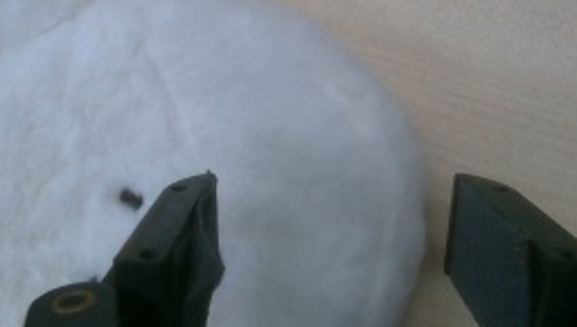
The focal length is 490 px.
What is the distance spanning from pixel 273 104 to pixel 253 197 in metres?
0.028

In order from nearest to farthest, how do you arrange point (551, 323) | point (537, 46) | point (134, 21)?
point (551, 323) → point (537, 46) → point (134, 21)

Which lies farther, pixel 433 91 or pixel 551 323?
pixel 433 91

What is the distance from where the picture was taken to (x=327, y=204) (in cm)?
14.1

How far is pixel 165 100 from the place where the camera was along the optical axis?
0.500ft

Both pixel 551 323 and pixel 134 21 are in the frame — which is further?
pixel 134 21

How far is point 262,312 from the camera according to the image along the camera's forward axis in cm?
14.5

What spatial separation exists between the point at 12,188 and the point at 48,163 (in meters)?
0.017

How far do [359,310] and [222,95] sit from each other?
7.5 cm

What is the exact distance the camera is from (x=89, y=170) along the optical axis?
6.49 inches

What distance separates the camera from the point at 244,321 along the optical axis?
5.77 inches

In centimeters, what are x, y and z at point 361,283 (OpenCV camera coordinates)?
(2.1, 3.4, 13.8)

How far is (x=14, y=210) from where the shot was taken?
0.565 ft

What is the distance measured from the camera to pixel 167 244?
74 mm

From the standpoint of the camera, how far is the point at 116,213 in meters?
0.161

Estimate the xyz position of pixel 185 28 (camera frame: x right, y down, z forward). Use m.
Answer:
(-0.032, -0.042, 0.154)

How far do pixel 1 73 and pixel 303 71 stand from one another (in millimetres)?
110

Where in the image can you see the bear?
(276, 204)
